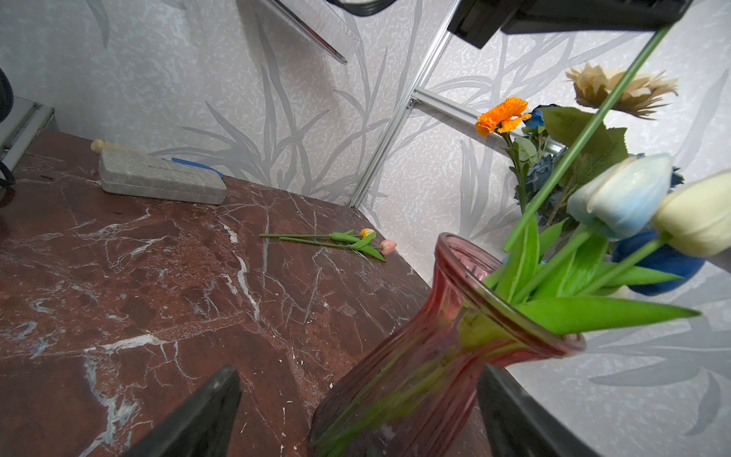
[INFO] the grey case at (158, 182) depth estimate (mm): 390
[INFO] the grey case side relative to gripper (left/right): left
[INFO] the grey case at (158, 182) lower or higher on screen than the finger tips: higher
